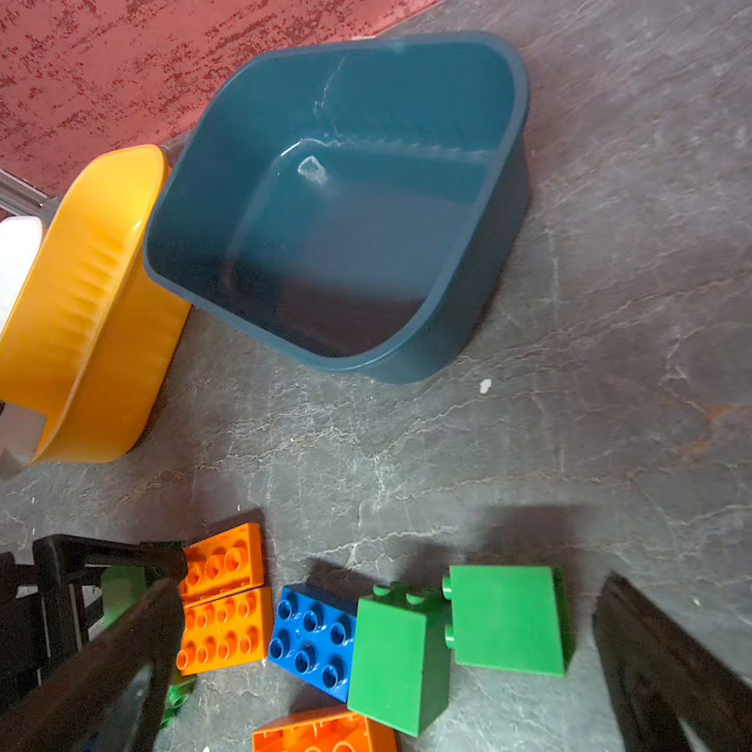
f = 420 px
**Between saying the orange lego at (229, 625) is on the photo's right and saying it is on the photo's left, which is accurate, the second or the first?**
the second

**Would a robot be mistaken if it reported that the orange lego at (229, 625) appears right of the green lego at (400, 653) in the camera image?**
yes

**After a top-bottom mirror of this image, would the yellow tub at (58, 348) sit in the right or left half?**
left

